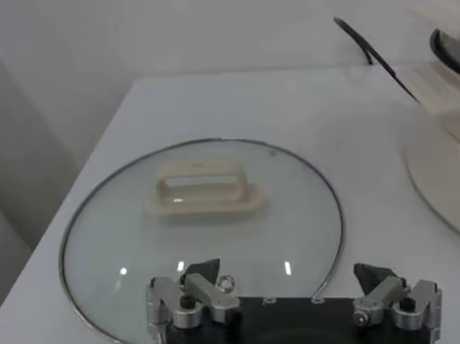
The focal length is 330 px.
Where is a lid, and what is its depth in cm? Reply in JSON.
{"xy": [226, 199], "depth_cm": 31.2}
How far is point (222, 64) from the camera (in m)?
0.606
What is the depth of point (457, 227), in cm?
31.2
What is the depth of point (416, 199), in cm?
35.5
